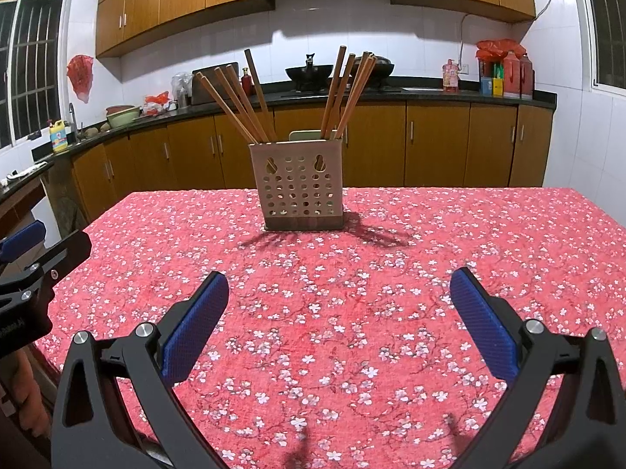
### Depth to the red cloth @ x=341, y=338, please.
233 millimetres

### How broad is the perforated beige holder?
130 millimetres

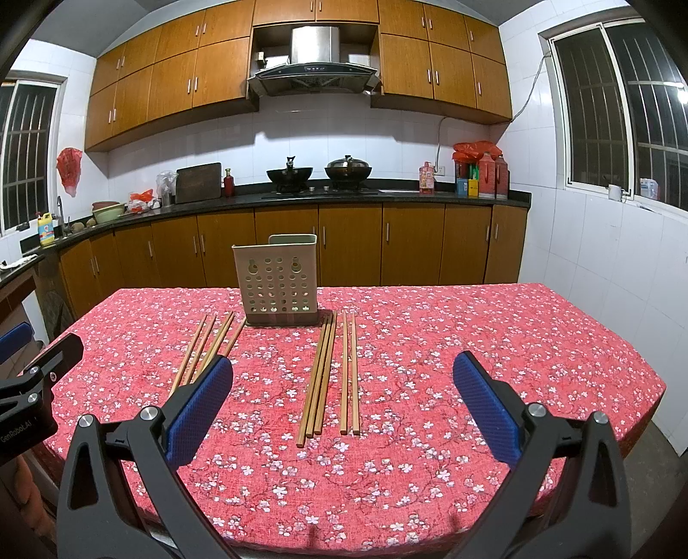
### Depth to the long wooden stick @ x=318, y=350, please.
375 millimetres

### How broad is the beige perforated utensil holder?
130 millimetres

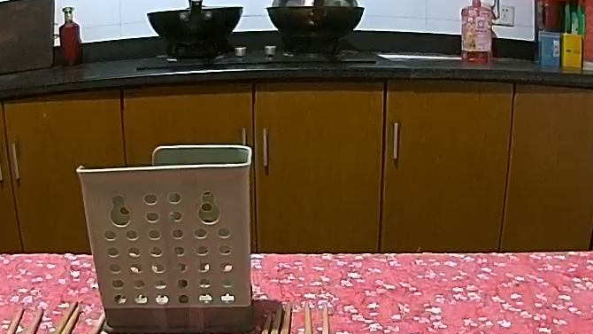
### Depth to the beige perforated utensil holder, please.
414 millimetres

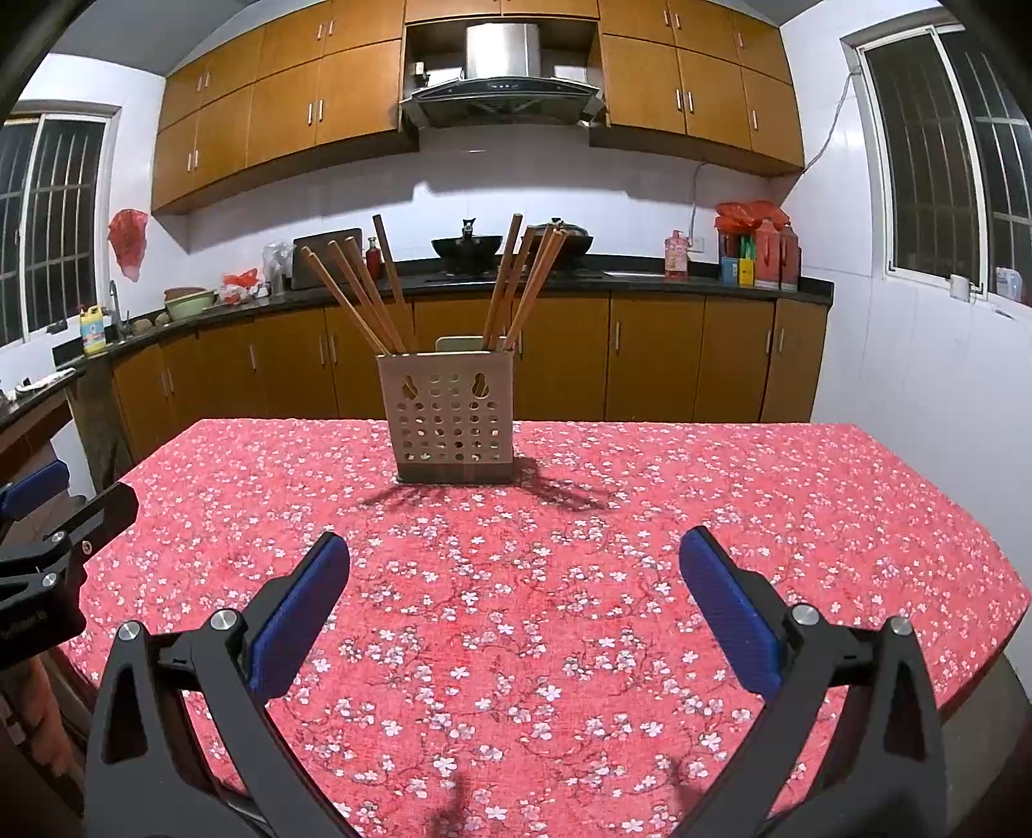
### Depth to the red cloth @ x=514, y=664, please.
218 millimetres

